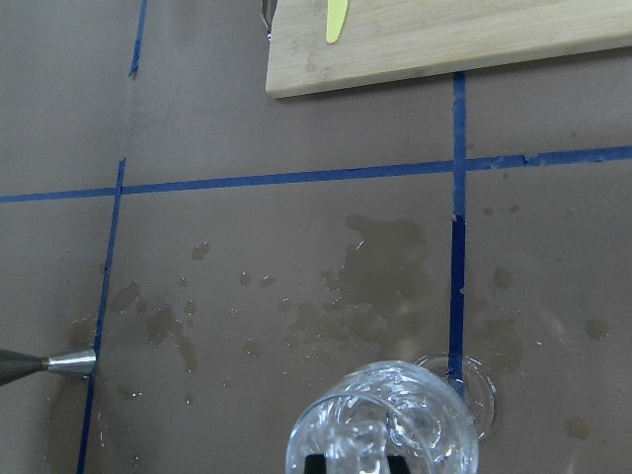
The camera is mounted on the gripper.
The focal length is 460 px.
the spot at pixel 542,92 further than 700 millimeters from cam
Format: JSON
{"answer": false}
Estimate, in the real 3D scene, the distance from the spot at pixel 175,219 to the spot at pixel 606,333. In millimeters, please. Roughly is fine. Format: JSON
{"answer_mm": 414}
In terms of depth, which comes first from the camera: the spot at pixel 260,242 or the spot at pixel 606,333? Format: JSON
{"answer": "spot at pixel 606,333"}
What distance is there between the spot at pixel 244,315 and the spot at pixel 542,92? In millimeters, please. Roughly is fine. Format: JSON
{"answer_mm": 325}
